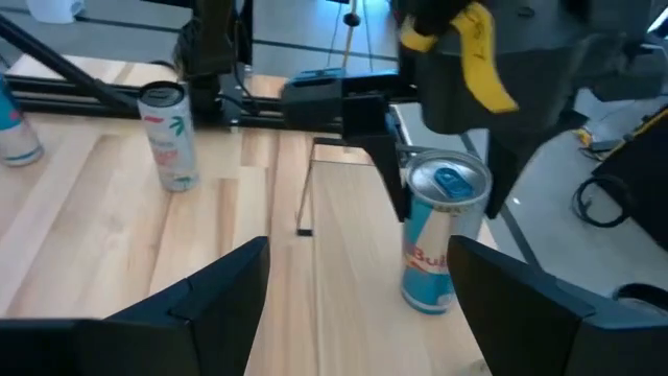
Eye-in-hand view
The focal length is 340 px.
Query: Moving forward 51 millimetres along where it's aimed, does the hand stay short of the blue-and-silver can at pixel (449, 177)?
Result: yes
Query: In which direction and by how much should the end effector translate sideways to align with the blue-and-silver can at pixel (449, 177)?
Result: right 6 centimetres
